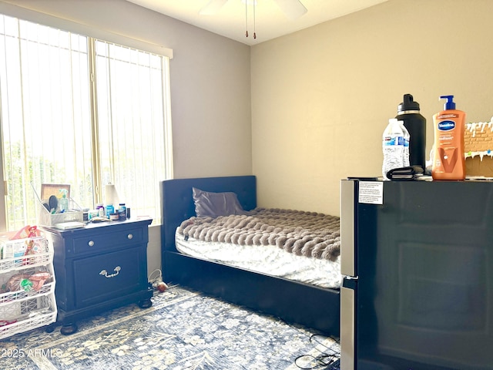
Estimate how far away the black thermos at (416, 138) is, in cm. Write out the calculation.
Opposite edges: (403, 95), (425, 168)
Real size across the view ≈ 26.1 cm
Apparent size = sqrt((425 - 403)^2 + (168 - 95)^2) = 76 px
Focal length ≈ 350 px
Distance = focal length * real size / apparent size = 350 * 26.1 / 76 = 120.2 cm
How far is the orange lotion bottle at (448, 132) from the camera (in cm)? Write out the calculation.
Opposite edges: (448, 95), (448, 180)
Real size across the view ≈ 25.7 cm
Apparent size = 180 - 95 = 85 px
Distance = focal length * real size / apparent size = 350 * 25.7 / 85 = 105.8 cm
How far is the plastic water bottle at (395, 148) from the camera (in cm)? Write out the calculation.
Opposite edges: (395, 118), (384, 178)
Real size across the view ≈ 19.9 cm
Apparent size = sqrt((395 - 384)^2 + (178 - 118)^2) = 61 px
Distance = focal length * real size / apparent size = 350 * 19.9 / 61 = 114.2 cm
